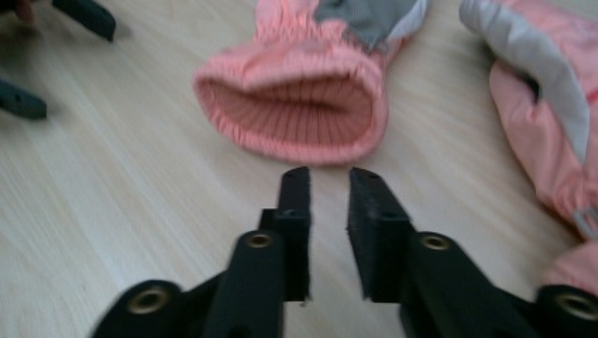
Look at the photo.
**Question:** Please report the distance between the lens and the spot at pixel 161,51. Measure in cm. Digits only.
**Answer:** 22.6

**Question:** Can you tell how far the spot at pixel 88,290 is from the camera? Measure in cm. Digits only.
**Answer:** 13.8

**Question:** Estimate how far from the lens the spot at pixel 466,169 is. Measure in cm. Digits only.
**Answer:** 16.3

